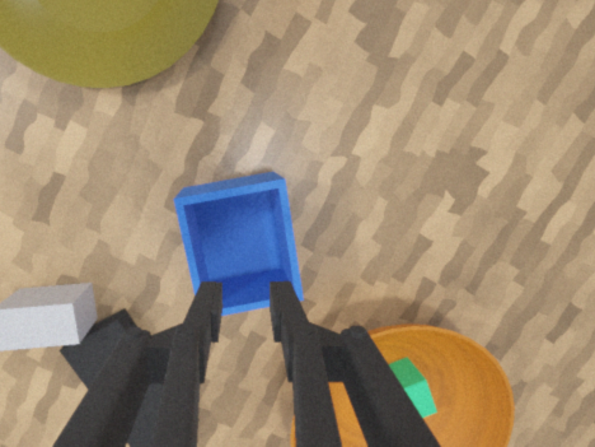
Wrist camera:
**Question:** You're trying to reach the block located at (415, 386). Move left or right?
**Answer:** Right.

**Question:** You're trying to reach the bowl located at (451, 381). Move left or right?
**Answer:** Right.

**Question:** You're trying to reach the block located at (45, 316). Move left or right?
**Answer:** Left.

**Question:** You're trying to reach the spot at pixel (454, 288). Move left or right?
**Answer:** Right.

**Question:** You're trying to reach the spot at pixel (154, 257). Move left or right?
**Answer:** Left.

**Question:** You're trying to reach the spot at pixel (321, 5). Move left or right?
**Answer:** Right.

